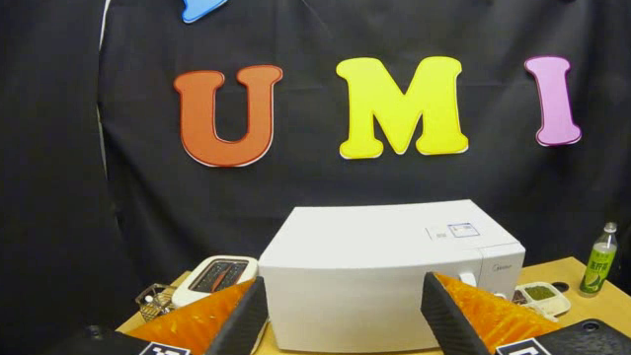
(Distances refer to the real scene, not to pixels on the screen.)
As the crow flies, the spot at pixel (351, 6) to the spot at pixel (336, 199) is 23 inches.
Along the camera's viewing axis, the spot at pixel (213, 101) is 30 inches out.
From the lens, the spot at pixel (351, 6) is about 28 inches away.
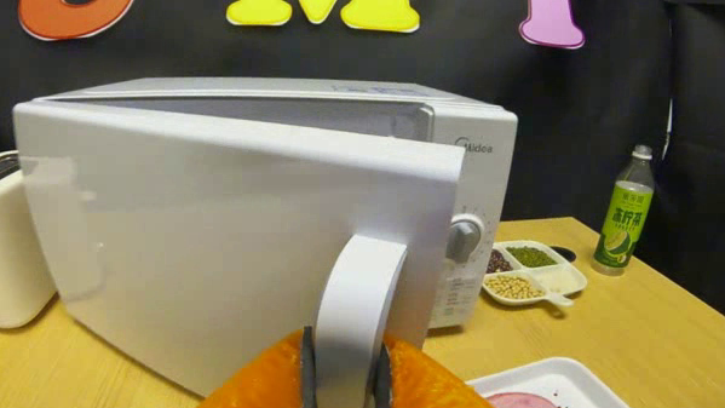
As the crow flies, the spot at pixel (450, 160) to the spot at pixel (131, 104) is 9 inches.
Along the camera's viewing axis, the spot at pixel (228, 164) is 6 inches out.
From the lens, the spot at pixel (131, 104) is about 9 inches away.
